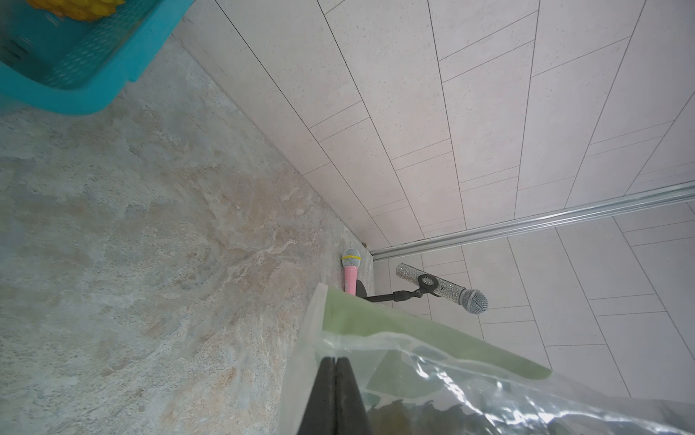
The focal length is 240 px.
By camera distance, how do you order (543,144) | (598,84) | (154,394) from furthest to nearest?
1. (543,144)
2. (598,84)
3. (154,394)

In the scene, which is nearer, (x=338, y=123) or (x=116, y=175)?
(x=116, y=175)

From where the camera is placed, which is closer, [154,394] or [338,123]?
[154,394]

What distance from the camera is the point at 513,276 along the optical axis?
2.352ft

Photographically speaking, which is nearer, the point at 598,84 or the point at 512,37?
the point at 512,37

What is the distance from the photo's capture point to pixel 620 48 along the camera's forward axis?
0.353 metres

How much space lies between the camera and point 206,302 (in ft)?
0.965

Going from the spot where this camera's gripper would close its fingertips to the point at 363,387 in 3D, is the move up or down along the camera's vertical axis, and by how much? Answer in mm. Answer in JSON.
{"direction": "down", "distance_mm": 68}

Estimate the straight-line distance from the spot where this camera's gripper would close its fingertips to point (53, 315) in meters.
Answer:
0.236

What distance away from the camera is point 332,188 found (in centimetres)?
63.3

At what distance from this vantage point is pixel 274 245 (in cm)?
42.6

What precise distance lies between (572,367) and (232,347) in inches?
30.63

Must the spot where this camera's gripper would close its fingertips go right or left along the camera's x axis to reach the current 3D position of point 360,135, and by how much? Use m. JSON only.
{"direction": "right", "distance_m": 0.047}

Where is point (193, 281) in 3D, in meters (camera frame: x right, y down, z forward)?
(-0.169, 0.059, 0.286)

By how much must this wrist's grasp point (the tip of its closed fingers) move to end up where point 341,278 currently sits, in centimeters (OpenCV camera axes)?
(1.0, 7.3, 53.1)

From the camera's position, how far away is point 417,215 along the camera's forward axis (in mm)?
729

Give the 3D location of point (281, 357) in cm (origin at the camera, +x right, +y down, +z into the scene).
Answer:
(-8.9, 19.2, 38.4)

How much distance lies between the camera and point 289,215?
0.481 m

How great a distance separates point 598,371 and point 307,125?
0.847 meters

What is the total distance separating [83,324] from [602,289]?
995 millimetres

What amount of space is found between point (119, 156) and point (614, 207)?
1.074 m

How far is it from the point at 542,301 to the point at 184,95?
914mm

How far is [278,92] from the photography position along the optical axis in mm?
435

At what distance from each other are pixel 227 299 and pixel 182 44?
355mm

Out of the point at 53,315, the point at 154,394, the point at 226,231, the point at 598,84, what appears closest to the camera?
the point at 53,315

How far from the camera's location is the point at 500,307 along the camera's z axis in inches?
27.50

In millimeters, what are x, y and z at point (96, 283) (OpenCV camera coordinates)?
(-210, 45, 211)
